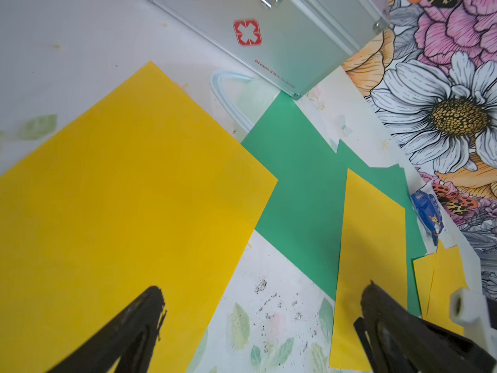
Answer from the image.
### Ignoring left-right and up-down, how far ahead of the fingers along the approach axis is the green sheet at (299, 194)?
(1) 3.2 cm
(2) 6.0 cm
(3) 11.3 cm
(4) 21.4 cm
4

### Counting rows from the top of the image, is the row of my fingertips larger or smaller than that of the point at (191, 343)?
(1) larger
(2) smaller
2

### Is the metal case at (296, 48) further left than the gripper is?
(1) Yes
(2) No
2

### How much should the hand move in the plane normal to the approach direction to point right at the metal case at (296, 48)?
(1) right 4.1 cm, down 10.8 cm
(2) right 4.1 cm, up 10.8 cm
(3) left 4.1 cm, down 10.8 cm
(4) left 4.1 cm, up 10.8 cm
2

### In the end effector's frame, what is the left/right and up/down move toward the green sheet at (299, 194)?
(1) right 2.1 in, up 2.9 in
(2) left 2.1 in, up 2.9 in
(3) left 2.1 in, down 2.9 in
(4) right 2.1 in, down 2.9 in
4

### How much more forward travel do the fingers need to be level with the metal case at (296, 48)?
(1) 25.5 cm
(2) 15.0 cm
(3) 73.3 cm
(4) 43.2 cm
1

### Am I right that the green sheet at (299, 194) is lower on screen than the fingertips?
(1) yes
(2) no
2

